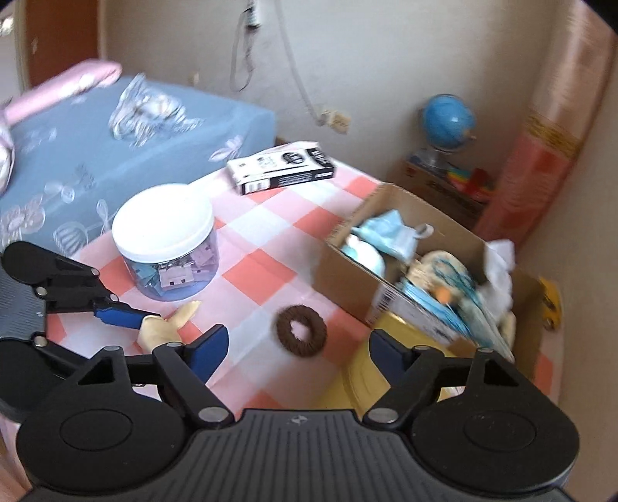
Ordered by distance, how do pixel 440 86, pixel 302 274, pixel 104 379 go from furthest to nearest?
pixel 440 86, pixel 302 274, pixel 104 379

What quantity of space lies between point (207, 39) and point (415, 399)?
1982 mm

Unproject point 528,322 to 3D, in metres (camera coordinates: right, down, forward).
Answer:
(0.242, 0.060, 0.231)

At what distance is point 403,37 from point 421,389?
4.091 feet

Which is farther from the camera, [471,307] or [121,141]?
[121,141]

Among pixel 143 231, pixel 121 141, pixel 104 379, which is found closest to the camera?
pixel 104 379

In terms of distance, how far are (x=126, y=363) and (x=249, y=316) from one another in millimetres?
184

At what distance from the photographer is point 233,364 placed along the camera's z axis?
22.4 cm

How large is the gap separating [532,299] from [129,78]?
1773 millimetres

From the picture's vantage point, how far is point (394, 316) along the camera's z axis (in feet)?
0.670

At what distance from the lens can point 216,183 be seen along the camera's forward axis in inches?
15.29

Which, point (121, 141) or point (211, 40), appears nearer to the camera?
point (121, 141)

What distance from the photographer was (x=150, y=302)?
252mm

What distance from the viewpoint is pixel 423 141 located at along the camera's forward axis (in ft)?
3.432

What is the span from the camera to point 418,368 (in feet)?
0.251

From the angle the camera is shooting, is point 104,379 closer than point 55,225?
Yes

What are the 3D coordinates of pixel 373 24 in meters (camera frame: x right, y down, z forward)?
(0.296, -0.981, 0.835)

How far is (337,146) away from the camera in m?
1.321

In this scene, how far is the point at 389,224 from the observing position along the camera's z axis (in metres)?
0.284

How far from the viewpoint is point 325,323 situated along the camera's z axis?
0.261 m

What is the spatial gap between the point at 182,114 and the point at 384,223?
2.376 feet

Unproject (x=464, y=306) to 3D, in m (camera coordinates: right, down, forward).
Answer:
(0.154, 0.038, 0.237)

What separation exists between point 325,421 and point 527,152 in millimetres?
799
